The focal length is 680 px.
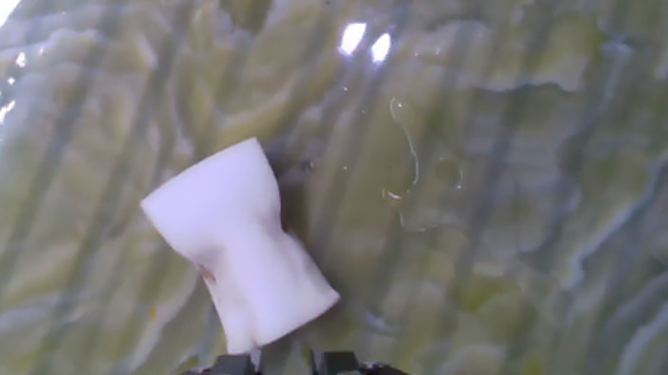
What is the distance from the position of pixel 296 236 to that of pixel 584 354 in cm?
16.7

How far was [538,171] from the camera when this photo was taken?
38.6cm

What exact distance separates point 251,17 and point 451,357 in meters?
0.22

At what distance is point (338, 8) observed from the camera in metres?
0.40

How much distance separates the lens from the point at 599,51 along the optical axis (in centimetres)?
39.7

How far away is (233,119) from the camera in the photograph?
38.4cm

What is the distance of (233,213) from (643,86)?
24.2 cm

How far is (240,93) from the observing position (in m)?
0.39

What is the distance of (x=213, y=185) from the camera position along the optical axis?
0.35m

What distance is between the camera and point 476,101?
391 mm

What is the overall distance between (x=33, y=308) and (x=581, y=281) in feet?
0.98

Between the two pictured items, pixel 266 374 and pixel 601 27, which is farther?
pixel 601 27

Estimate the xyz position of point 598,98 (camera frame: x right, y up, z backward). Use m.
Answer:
(0.149, 0.051, -0.393)

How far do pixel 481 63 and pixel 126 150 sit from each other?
0.684ft

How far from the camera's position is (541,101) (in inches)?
15.42

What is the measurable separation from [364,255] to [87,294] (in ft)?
0.51

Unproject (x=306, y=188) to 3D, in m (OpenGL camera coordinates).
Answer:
(-0.015, 0.000, -0.381)

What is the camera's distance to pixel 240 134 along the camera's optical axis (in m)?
0.38

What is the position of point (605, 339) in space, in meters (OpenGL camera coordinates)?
(0.146, -0.082, -0.377)
